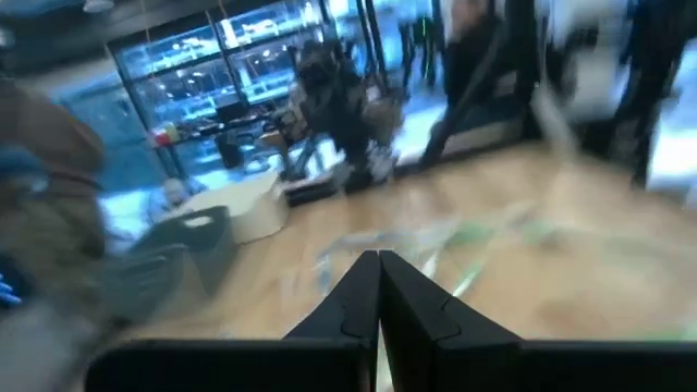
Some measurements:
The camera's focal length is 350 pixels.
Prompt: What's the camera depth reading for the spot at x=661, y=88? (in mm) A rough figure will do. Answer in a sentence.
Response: It's roughly 683 millimeters from the lens.

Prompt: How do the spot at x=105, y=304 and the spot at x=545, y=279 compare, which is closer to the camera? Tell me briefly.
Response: The spot at x=545, y=279, I think.

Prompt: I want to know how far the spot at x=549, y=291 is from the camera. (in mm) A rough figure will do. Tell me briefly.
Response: Around 333 millimeters.

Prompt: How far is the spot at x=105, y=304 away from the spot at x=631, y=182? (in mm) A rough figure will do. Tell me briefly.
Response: About 732 millimeters, straight-line.

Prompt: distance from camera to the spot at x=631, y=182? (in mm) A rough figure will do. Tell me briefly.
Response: Close to 475 millimeters.

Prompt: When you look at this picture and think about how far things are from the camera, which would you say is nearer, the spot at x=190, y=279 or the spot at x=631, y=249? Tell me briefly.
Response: The spot at x=631, y=249.

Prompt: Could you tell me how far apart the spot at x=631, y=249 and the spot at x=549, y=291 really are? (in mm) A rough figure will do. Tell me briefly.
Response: Roughly 105 millimeters in a straight line.

